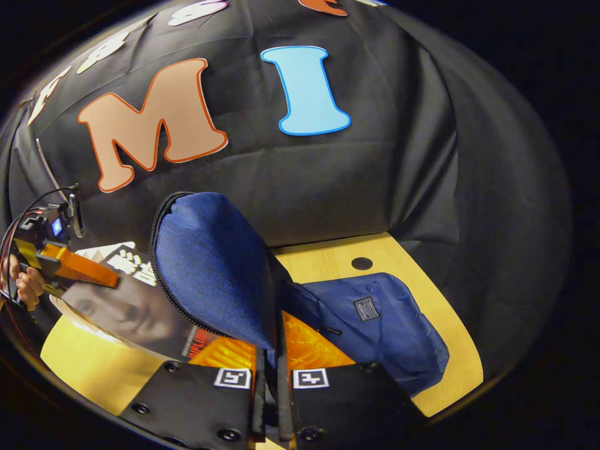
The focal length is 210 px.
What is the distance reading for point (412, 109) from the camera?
0.387 m

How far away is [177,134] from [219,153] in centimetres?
11.0

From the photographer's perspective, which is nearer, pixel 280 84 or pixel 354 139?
pixel 280 84

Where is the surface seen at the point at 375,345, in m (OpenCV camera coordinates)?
(0.123, 0.206, 0.239)

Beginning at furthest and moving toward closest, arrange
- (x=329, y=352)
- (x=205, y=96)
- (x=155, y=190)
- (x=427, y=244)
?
(x=427, y=244) → (x=155, y=190) → (x=205, y=96) → (x=329, y=352)

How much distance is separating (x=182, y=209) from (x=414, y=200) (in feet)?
1.928

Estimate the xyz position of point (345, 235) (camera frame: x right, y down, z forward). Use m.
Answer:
(0.135, 0.035, 0.572)

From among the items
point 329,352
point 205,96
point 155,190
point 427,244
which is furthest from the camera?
point 427,244

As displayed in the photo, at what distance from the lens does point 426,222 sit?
0.547 meters

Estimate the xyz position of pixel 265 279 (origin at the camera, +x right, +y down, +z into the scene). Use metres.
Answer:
(-0.024, 0.044, 0.135)

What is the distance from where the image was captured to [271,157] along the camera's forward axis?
0.413 meters

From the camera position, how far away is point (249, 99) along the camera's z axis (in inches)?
13.04

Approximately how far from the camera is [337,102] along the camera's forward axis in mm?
364

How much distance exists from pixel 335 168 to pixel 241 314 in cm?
42.8

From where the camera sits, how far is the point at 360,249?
54.3 cm

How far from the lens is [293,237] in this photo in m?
0.543

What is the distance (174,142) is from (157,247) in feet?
1.256

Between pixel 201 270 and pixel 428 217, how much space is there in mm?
640

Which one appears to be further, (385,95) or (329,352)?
(385,95)

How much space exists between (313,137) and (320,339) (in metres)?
0.423

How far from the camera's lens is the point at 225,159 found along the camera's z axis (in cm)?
39.4

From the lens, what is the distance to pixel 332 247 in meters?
0.570
